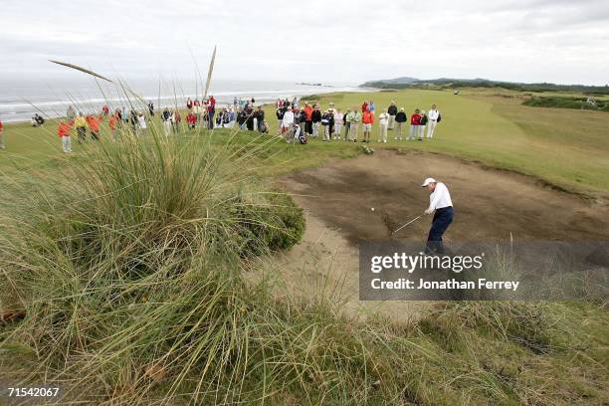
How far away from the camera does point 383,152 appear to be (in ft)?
50.3

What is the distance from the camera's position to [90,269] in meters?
2.80

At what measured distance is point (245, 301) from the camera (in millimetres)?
2900

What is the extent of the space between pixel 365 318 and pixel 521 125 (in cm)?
2559

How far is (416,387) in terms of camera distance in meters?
2.88

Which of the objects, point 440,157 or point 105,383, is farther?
point 440,157

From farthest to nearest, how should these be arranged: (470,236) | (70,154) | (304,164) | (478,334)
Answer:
(304,164), (470,236), (478,334), (70,154)

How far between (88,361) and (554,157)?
18.8 meters

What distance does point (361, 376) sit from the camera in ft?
9.36

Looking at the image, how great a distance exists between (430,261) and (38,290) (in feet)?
19.9

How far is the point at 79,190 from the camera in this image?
3391 mm

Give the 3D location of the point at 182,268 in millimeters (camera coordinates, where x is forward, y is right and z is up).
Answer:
(2996, -990, -529)

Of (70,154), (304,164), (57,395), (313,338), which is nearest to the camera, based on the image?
(57,395)

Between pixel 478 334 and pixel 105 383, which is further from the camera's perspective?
pixel 478 334

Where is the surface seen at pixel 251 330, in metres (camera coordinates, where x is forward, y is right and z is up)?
(2.77, -0.40, -0.96)

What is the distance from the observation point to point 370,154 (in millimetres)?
15047

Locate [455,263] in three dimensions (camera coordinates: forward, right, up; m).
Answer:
(6.16, 2.52, -1.00)

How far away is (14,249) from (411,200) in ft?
29.7

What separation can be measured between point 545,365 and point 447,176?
9486 mm

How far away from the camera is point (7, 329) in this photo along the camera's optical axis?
2.69 metres

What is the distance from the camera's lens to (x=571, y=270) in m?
6.65

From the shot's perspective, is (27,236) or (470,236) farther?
(470,236)

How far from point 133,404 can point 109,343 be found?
0.40m
